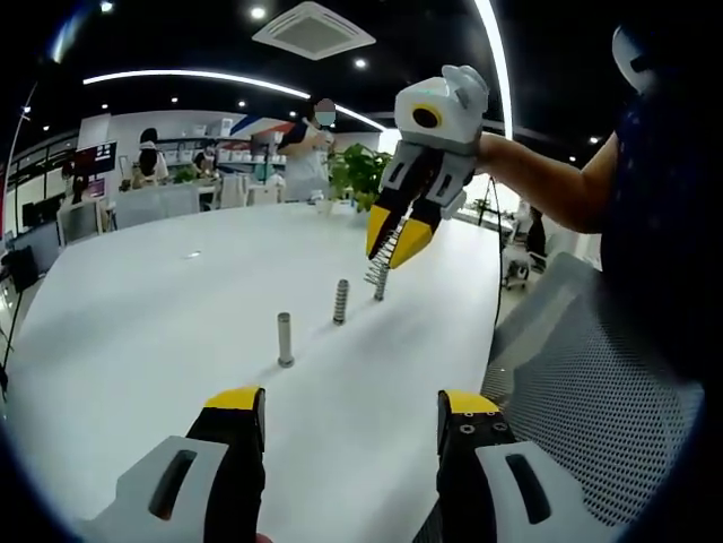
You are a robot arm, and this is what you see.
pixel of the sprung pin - (340,302)
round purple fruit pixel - round purple fruit not found
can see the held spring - true
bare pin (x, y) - (285,339)
